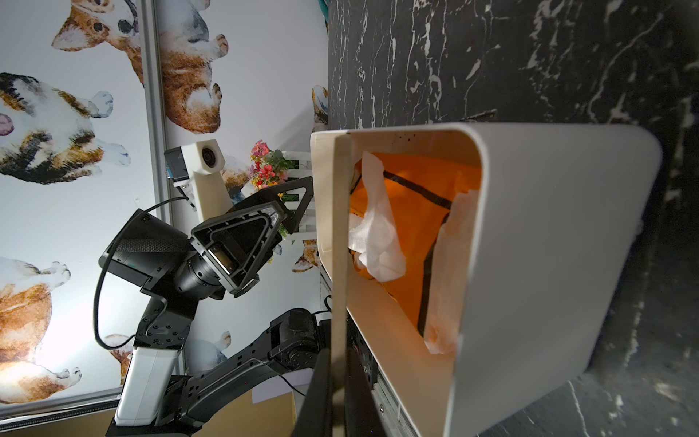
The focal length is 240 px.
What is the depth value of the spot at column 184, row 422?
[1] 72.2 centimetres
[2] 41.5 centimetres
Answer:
2
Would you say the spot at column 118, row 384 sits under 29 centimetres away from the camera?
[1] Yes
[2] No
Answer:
2
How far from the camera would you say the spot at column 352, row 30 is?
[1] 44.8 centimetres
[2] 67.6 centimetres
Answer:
1
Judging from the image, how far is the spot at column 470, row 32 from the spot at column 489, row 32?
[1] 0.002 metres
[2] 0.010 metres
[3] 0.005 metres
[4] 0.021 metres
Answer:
4
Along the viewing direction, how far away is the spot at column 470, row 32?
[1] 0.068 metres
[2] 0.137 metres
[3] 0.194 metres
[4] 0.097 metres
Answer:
3
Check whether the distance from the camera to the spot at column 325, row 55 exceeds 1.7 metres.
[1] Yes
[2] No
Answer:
2
